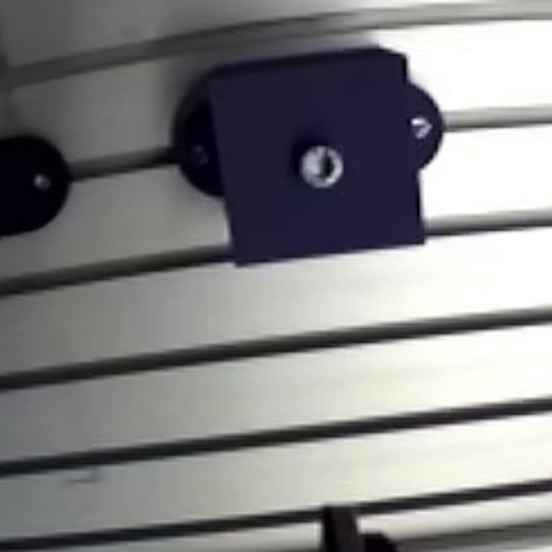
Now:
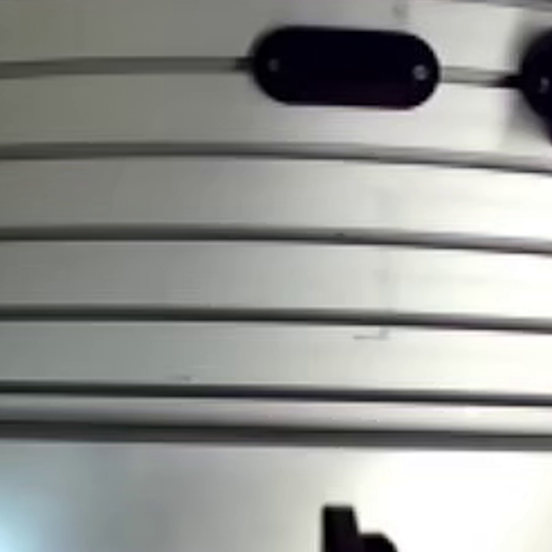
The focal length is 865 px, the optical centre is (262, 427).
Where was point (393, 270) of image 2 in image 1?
[84, 405]
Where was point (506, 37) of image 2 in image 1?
[147, 102]
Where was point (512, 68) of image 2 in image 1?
[163, 140]
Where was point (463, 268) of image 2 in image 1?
[165, 389]
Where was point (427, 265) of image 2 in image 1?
[122, 394]
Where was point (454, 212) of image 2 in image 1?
[135, 329]
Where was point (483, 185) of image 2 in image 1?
[163, 290]
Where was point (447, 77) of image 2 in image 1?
[82, 173]
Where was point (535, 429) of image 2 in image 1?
[308, 545]
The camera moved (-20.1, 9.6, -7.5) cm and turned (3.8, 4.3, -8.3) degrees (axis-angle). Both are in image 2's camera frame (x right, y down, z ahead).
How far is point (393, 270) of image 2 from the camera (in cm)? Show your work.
Same point in image 1: (84, 405)
Lens distortion: small
Corrected for the turn = (84, 405) rotated by (-3.8, -4.3, 8.3) degrees = (16, 432)
Disparity in x = 16 - 393 = -377 px
Pixels from centre = 16 - 262 = -246 px
Depth = (focal length * move right - pixels from centre * move ahead) / disparity = (865 * (-20.1) - (-246) * (-7.5)) / (-377) = (-17386.5 - 1845) / (-377) = -19231.5 / (-377) = 51.0 cm
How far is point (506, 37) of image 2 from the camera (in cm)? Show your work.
Same point in image 1: (147, 102)
Lens distortion: too large to triangulate
Depth ≈ 44.8 cm
